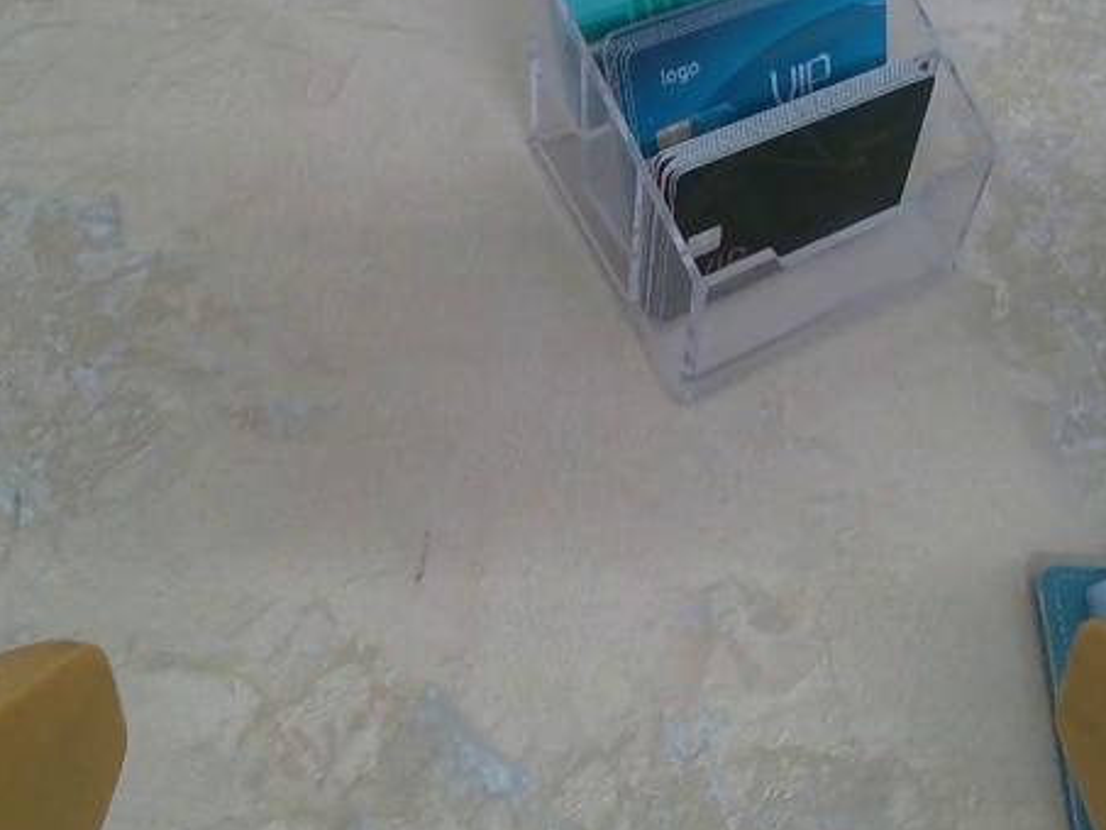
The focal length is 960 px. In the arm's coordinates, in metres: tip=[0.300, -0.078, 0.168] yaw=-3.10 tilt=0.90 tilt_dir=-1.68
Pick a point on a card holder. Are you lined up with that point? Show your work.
Card holder: at (736, 313)
Spot straight below the gripper: (467, 723)
Gap right in the picture ≈ 0.074 m
Gap up in the picture ≈ 0.113 m
Picture right, in the arm's axes = (cos(yaw), sin(yaw)) = (cos(-3.10), sin(-3.10)) = (-0.999, -0.042)
Picture up, in the arm's axes = (-sin(yaw), cos(yaw)) = (0.042, -0.999)
Move = gap right × picture right + gap up × picture up = 0.074 × (-0.999, -0.042) + 0.113 × (0.042, -0.999) = (-0.069, -0.116) m
Goal = tip + move = (0.300, -0.078) + (-0.069, -0.116) = (0.231, -0.194) m
Length of the move = √((-0.069)² + (-0.116)²) = 0.135 m
Lined up (within 0.02 m)? 0.135 ≥ 0.02, so no
